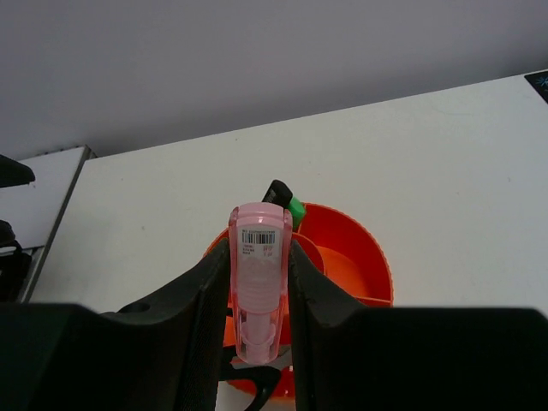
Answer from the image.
Q1. how far away is the eraser at (x=258, y=253) from the camera in this shot
Use a full sentence.
A1. The eraser at (x=258, y=253) is at a depth of 13.6 centimeters.

Q2. Is the surface at (x=390, y=136) nearer to the point the photo was taken from than the cup at (x=364, y=257)?
A2. no

Q3. Okay, the surface at (x=92, y=274) versus the surface at (x=409, y=372): which one's closer to the camera? Use a full sentence.
A3. Comparing the surface at (x=92, y=274) with the surface at (x=409, y=372), the nearer to the camera is the surface at (x=409, y=372).

Q4. What depth does the camera see the surface at (x=259, y=267) at? Use a full sentence.
A4. The surface at (x=259, y=267) is at a depth of 13.9 centimeters.

Q5. how far away is the surface at (x=429, y=205) from the camera in this shot
Use a full sentence.
A5. The camera sees the surface at (x=429, y=205) at a depth of 36.7 centimeters.

Q6. Range to the surface at (x=356, y=94)? Use a full sentence.
A6. Looking through the camera, the surface at (x=356, y=94) is about 51.7 centimeters away.

